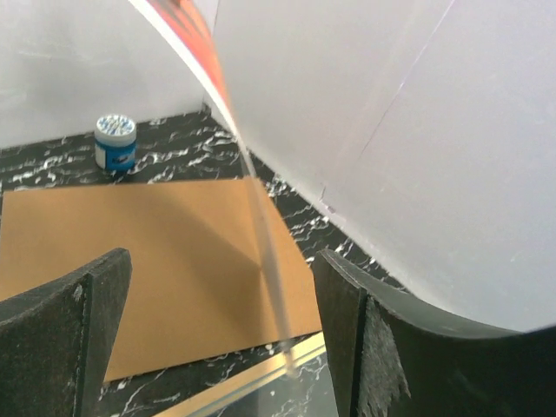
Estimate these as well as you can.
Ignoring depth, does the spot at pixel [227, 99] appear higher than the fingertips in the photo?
yes
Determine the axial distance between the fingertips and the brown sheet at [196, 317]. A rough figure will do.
about 12cm
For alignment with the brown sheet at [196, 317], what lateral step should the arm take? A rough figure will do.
left 4cm
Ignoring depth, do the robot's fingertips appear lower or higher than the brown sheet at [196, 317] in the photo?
higher
